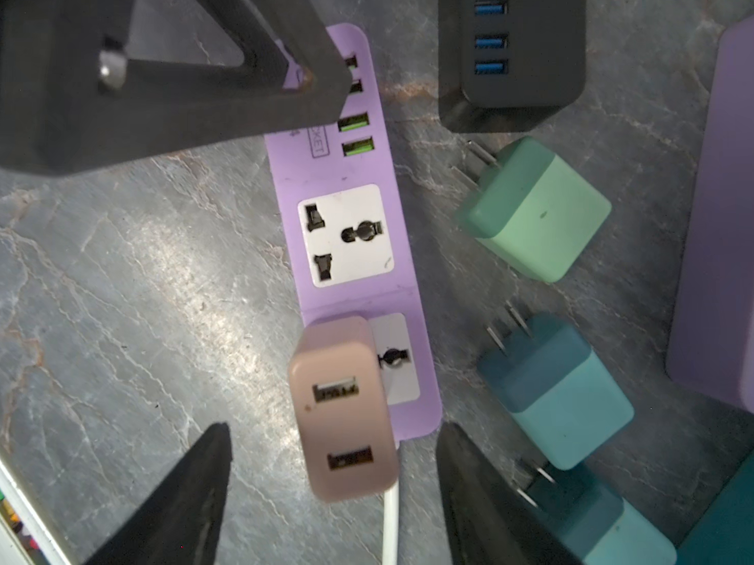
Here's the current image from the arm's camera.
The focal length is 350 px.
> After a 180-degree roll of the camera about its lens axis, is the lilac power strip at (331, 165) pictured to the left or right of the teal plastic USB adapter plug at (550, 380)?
right
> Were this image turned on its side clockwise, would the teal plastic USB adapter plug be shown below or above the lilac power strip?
below
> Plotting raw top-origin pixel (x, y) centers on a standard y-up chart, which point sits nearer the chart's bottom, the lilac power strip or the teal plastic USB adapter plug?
the lilac power strip
